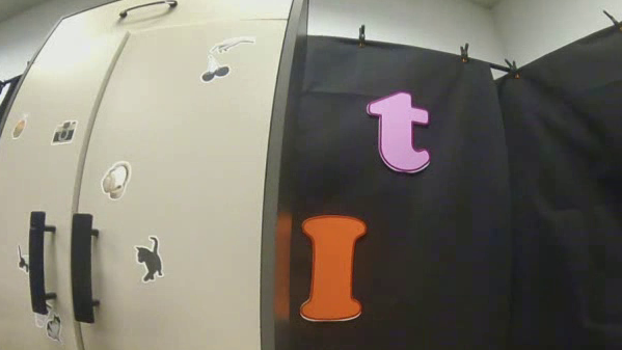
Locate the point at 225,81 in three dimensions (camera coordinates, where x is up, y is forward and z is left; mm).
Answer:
(157, 454, 122)

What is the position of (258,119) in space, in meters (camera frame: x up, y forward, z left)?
(0.086, 0.440, 0.071)

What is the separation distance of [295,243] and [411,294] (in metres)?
0.383

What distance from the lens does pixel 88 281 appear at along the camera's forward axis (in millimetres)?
350

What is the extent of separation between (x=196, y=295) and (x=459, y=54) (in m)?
1.368

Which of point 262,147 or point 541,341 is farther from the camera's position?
point 541,341

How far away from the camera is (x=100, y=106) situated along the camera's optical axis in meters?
0.433

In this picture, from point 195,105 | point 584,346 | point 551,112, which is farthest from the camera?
point 551,112

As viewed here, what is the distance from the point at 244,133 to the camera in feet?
1.420

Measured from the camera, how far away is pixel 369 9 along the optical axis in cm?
173.3

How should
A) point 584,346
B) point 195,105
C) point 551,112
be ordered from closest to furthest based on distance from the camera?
point 195,105
point 584,346
point 551,112

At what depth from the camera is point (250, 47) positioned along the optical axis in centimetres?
47.8

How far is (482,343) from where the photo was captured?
0.813m

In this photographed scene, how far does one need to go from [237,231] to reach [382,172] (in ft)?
2.222

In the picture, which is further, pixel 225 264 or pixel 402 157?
pixel 402 157

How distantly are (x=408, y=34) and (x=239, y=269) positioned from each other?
180.4cm

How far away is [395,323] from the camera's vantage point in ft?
2.781

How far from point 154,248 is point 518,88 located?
1.279m

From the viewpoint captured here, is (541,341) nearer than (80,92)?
No

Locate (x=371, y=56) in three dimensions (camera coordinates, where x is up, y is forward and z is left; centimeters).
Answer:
(50.8, 115.3, -20.7)

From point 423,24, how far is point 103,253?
2019 mm

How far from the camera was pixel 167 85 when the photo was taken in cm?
44.8

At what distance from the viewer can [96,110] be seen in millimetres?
439
